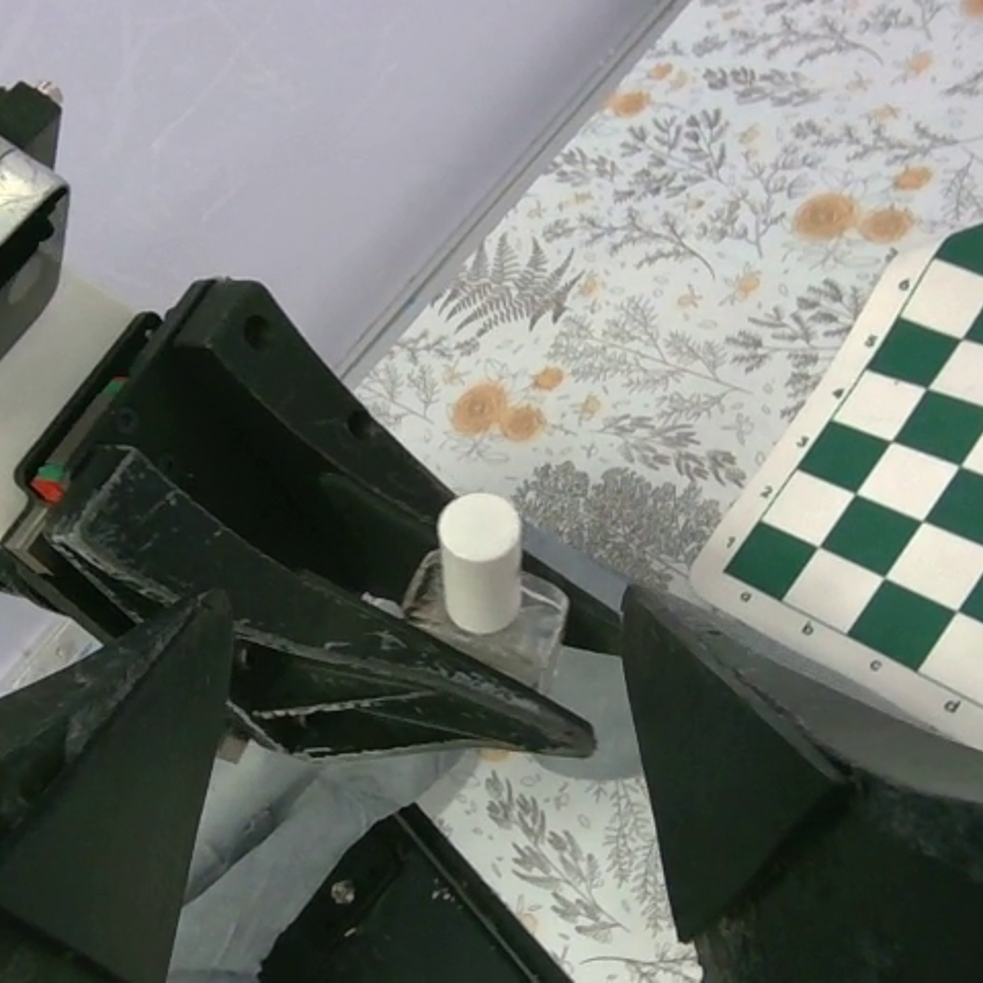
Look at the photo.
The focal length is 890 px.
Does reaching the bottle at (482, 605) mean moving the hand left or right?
right

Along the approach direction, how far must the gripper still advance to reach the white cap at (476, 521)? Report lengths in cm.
2.3

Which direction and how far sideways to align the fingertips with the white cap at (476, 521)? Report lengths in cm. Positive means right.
+1.0

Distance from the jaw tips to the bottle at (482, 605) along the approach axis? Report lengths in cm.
1.7

